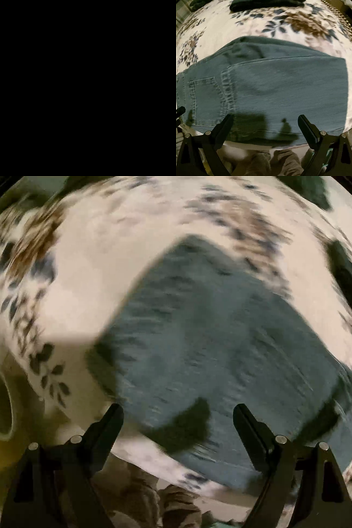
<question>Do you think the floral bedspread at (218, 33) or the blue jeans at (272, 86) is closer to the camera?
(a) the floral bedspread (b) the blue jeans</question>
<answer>b</answer>
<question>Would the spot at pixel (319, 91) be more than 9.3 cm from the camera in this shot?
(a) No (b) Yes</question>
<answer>b</answer>
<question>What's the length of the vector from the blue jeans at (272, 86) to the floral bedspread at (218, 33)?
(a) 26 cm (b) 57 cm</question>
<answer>a</answer>
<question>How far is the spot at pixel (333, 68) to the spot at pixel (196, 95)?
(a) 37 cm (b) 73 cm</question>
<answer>a</answer>
